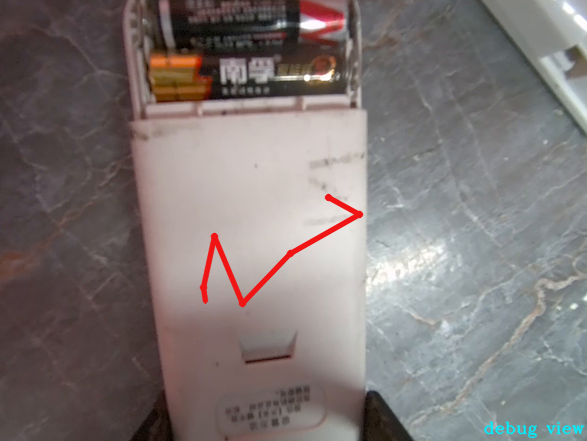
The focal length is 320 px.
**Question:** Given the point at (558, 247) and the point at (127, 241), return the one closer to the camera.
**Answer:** The point at (127, 241)

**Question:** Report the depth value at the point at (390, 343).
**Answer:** Approx. 4.1 in

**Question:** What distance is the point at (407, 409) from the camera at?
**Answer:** Approx. 4.3 in

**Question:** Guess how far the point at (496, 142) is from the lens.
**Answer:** Approx. 3.9 in

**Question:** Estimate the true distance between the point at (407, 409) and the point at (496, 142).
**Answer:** Approx. 3.3 in

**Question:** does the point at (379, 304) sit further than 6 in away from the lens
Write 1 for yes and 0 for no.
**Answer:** 0

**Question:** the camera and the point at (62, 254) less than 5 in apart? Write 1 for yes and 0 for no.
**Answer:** 1

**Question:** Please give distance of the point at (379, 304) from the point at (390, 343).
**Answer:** Approx. 0.5 in

